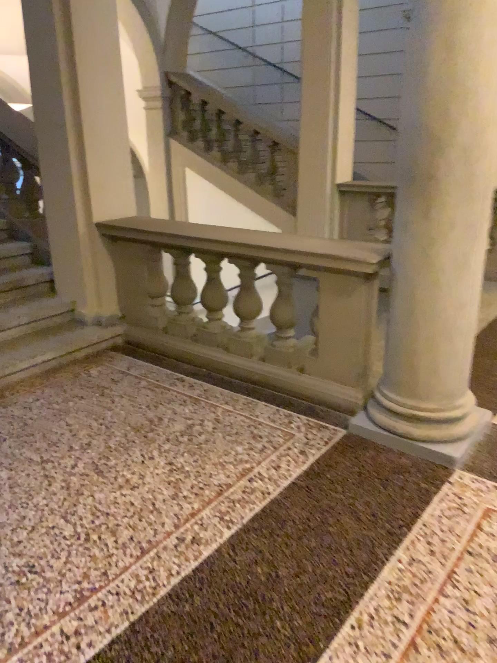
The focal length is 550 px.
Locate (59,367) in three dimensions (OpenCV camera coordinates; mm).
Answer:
(-1198, 278, 3518)

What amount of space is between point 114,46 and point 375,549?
10.5 ft

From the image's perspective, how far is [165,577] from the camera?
1887 mm

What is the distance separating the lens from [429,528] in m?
2.08

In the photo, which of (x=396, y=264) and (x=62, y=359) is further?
(x=62, y=359)

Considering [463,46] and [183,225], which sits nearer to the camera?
[463,46]

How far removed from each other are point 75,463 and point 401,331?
1.61m

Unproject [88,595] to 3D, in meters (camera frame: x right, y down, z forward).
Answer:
(-0.52, 0.89, 1.81)

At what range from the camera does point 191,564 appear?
1940mm

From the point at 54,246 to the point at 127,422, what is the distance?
1.71 metres

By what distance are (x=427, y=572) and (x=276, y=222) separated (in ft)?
7.17

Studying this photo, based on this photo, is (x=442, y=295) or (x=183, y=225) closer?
(x=442, y=295)

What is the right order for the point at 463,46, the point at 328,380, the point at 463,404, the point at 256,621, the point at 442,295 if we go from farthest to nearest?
the point at 328,380 > the point at 463,404 > the point at 442,295 > the point at 463,46 > the point at 256,621

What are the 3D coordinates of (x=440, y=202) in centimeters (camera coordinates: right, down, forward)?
(79, -50, 225)

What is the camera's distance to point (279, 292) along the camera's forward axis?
3156 mm

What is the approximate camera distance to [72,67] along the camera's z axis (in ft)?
11.4

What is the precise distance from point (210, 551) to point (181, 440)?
78 cm

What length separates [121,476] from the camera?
2.44 m

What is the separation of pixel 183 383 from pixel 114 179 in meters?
1.47

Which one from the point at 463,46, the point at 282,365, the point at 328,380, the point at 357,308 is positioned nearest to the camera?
the point at 463,46

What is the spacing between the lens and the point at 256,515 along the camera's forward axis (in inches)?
85.8

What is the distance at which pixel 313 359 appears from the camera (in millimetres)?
3053

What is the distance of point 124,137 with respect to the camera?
12.0ft
